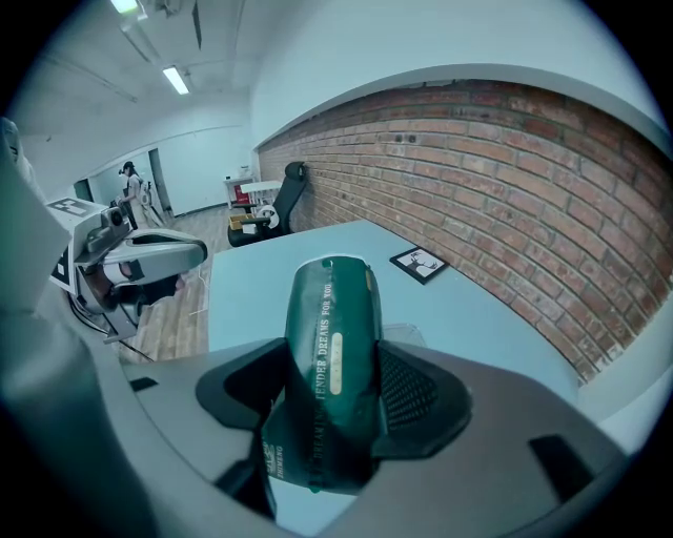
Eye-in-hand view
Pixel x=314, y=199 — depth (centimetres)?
It's 139.6 cm away.
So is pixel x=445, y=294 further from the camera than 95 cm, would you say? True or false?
false
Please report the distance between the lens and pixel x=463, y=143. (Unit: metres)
About 0.361 m.
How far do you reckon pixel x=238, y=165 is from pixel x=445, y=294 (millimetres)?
About 4519 mm.
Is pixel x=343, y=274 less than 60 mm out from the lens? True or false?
false
